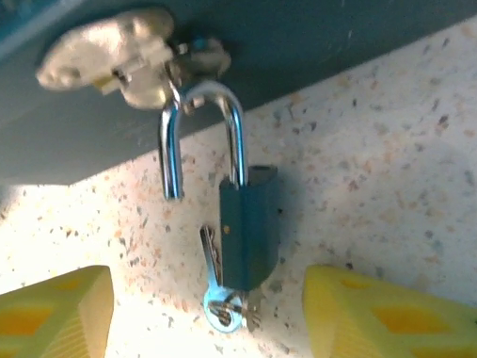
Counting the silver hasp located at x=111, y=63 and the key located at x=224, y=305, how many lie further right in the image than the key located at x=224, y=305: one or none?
none

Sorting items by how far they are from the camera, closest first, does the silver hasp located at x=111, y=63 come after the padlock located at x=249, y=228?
no

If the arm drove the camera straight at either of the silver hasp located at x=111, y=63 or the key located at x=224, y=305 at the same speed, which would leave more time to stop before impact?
the key

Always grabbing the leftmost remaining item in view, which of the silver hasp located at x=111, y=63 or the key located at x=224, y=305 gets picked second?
the key

